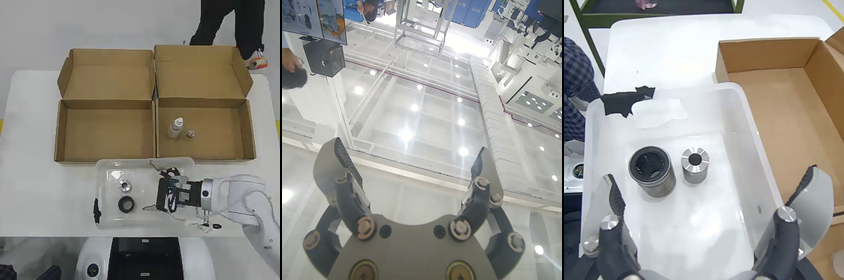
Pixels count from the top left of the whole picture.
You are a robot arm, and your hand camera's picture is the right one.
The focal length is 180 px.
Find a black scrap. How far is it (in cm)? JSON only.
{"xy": [627, 101], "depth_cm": 22.5}
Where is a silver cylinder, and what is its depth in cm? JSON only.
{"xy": [695, 164], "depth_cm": 24.2}
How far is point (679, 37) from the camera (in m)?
0.418
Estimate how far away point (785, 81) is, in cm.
37.0
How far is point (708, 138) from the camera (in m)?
0.310
